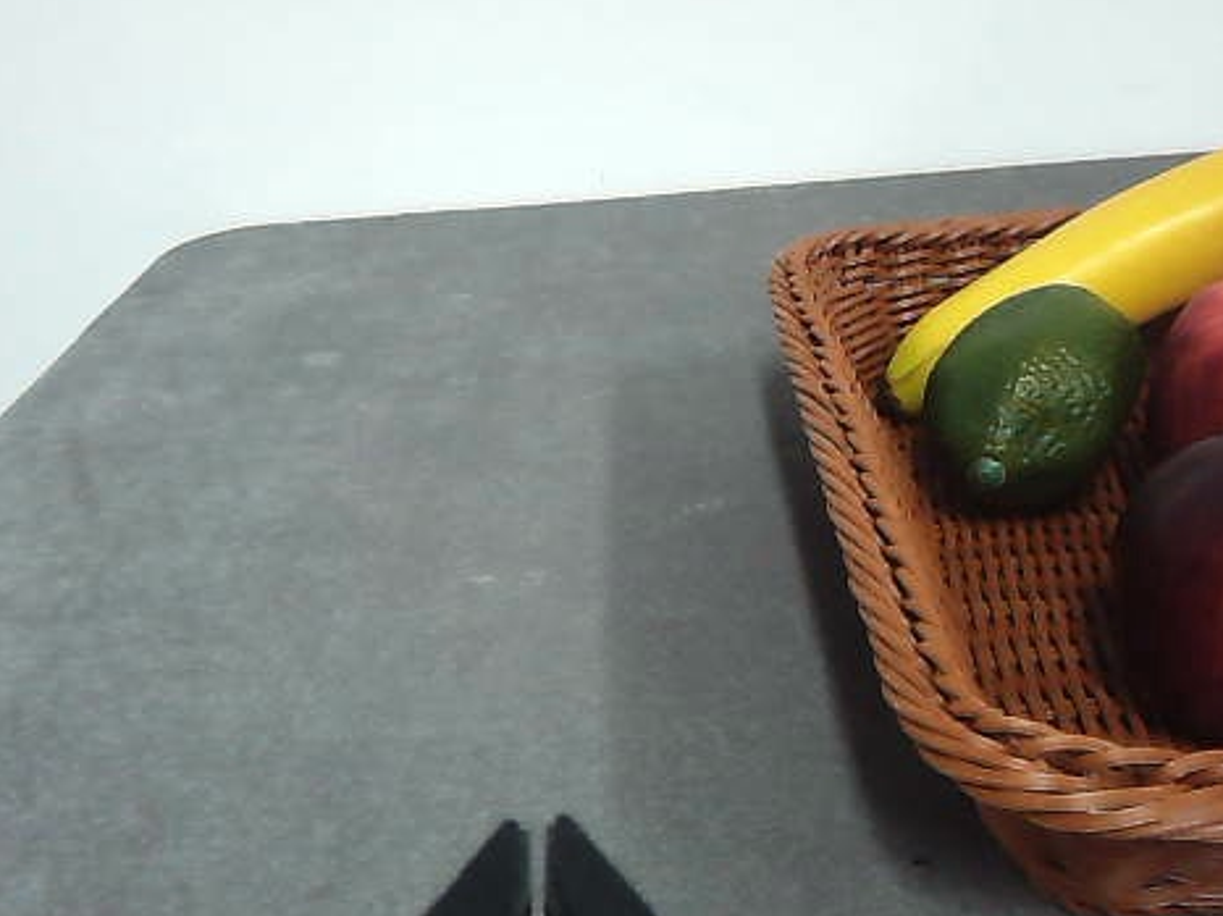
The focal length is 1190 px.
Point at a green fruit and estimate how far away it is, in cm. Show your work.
Location: (1035, 384)
Opposite edges: (952, 341), (1108, 444)
Size in pixels = sqrt((1108 - 952)**2 + (444 - 341)**2) = 187 px
Physical size ~ 5.3 cm
Distance from the camera = focal length * physical size / size in pixels = 1190 * 5.3 / 187 = 33.7 cm
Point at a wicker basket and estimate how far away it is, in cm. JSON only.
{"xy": [1129, 822], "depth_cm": 19.7}
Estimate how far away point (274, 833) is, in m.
0.29
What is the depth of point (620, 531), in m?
0.39
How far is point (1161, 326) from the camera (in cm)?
40.4
